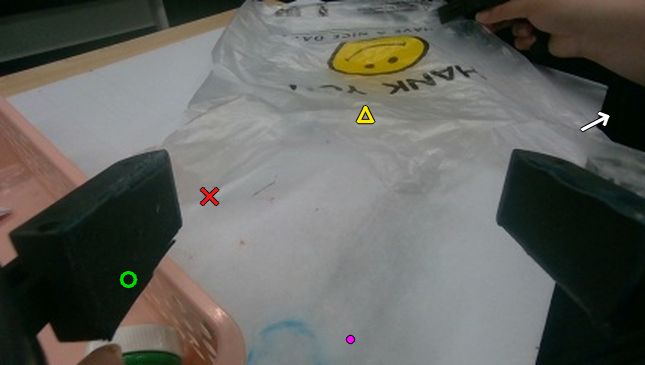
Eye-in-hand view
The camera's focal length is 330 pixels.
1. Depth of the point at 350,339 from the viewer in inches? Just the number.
7.3
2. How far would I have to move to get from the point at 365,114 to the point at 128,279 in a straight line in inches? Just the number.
11.9
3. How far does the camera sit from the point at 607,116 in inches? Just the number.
15.0
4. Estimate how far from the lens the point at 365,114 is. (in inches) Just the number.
13.5
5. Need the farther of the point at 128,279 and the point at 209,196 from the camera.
point at 209,196
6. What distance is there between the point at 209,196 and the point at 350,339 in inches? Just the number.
5.8
